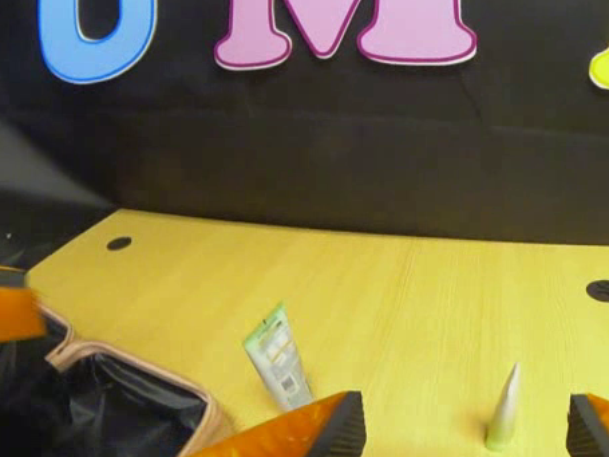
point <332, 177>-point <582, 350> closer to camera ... point <582, 350>
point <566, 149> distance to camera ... 476mm
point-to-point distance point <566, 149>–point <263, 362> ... 470mm
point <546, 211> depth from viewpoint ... 538mm
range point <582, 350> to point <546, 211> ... 254mm
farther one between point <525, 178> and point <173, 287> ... point <173, 287>
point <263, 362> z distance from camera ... 310mm
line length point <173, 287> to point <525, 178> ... 537mm
